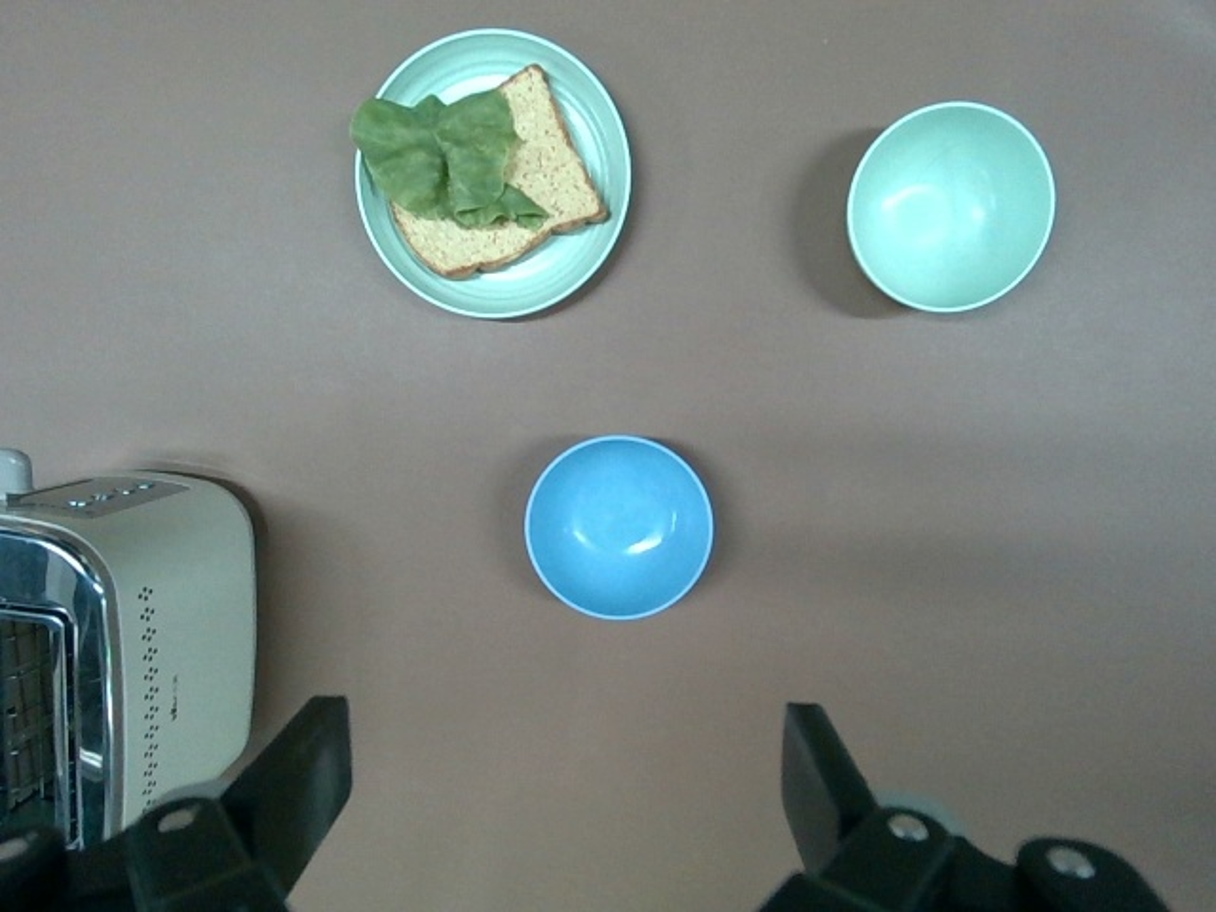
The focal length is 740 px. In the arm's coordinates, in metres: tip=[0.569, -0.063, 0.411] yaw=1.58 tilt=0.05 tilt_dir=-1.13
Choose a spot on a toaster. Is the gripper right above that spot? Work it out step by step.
Toaster: at (128, 599)
Where the gripper would land: (626, 486)
Error right in the picture: about -0.297 m
Error up in the picture: about -0.044 m
Picture right, in the arm's axes = (cos(yaw), sin(yaw)) = (cos(1.58), sin(1.58)) = (-0.009, 1.000)
Picture up, in the arm's axes = (-sin(yaw), cos(yaw)) = (-1.000, -0.009)
Move = error right * picture right + error up * picture up = -0.297 * (-0.009, 1.000) + (-0.044) * (-1.000, -0.009) = (0.047, -0.297) m
Target = tip + move = (0.569, -0.063) + (0.047, -0.297) = (0.616, -0.360) m
Length of the move = sqrt(0.047^2 + (-0.297)^2) = 0.301 m
Lined up (within 0.02 m)? 0.301 >= 0.02, so no
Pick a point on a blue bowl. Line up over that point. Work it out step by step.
Blue bowl: at (618, 521)
Where the gripper would land: (626, 486)
Error right in the picture: about -0.007 m
Error up in the picture: about -0.028 m
Picture right, in the arm's axes = (cos(yaw), sin(yaw)) = (cos(1.58), sin(1.58)) = (-0.009, 1.000)
Picture up, in the arm's axes = (-sin(yaw), cos(yaw)) = (-1.000, -0.009)
Move = error right * picture right + error up * picture up = -0.007 * (-0.009, 1.000) + (-0.028) * (-1.000, -0.009) = (0.028, -0.007) m
Target = tip + move = (0.569, -0.063) + (0.028, -0.007) = (0.597, -0.070) m
Length of the move = sqrt(0.028^2 + (-0.007)^2) = 0.029 m
Already lined up (within 0.02 m)? 0.029 >= 0.02, so no
